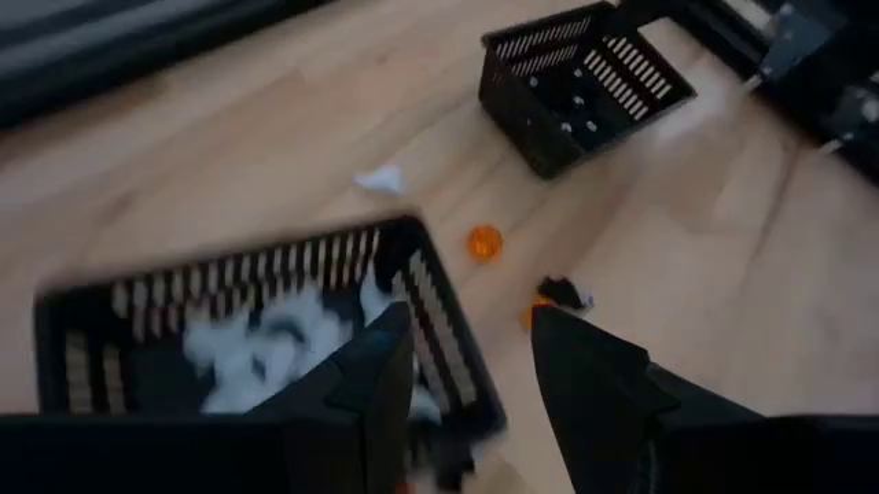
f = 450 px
| the orange pumpkin bead seen at (484, 242) left or right of hand | right |
| fingertip advance needed to reach the orange pumpkin bead seen at (484, 242) | 176 mm |
